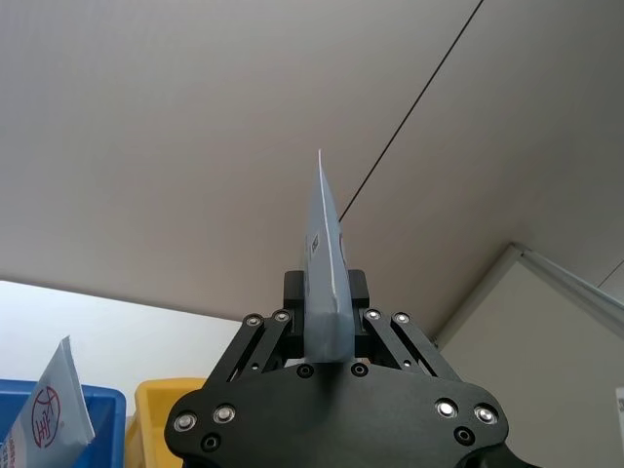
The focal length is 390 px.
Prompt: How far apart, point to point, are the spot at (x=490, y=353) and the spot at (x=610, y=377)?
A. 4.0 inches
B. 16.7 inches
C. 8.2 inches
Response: C. 8.2 inches

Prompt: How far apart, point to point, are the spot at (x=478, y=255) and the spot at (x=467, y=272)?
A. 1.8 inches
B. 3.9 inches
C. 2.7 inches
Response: A. 1.8 inches

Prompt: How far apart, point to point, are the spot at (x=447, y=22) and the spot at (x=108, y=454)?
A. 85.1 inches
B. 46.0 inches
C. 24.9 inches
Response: C. 24.9 inches

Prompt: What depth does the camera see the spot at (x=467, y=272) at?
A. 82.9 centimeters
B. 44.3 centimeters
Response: A. 82.9 centimeters

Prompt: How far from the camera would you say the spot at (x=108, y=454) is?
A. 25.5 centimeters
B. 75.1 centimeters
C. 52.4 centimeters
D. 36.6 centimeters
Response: D. 36.6 centimeters

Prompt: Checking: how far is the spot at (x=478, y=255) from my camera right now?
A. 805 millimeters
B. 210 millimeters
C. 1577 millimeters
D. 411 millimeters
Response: A. 805 millimeters

